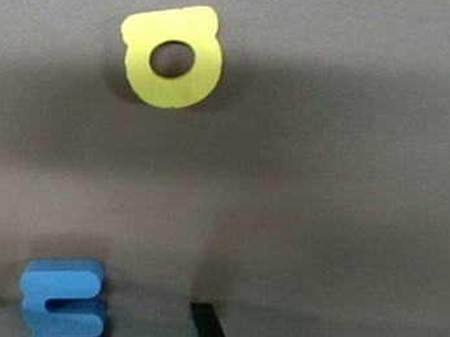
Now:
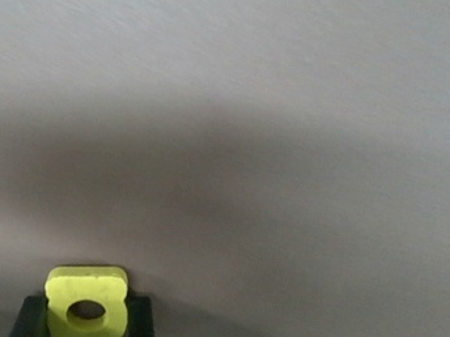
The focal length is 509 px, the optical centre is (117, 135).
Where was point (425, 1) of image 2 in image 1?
out of view
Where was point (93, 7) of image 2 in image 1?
out of view
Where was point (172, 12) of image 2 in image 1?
out of view
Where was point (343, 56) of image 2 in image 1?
out of view
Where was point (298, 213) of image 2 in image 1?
out of view
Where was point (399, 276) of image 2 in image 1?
out of view
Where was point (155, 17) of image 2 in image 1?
out of view
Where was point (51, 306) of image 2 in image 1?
moved
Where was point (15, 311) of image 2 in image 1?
on the gripper
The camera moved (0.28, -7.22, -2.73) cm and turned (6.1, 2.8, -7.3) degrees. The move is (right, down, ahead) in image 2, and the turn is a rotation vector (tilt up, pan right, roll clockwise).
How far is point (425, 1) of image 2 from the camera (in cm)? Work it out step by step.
Match in image 1: out of view, so can't triangulate
Depth ≈ 14.2 cm
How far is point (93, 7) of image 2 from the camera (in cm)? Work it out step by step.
Match in image 1: out of view, so can't triangulate
Depth ≈ 14.6 cm
